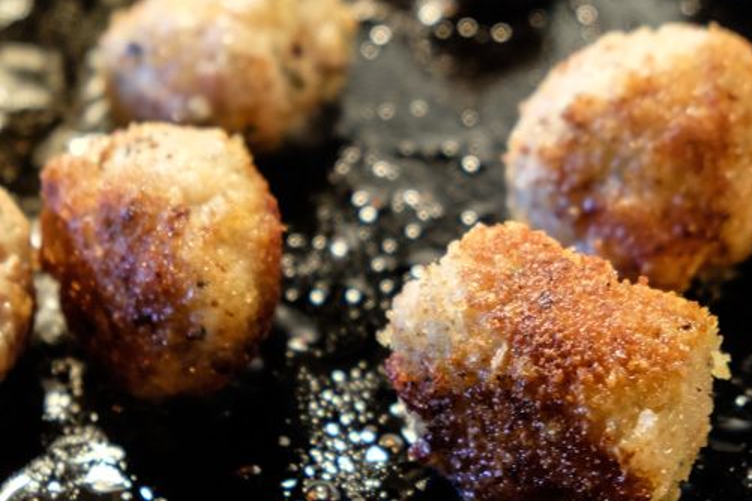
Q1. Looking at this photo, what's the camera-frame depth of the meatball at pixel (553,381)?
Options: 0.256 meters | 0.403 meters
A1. 0.256 meters

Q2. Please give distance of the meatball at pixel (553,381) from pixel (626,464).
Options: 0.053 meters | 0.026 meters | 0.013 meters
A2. 0.013 meters

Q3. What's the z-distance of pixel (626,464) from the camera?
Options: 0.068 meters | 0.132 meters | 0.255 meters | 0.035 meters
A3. 0.255 meters

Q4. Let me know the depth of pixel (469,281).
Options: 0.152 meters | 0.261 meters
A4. 0.261 meters

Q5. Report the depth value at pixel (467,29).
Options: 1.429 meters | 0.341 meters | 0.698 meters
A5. 0.341 meters

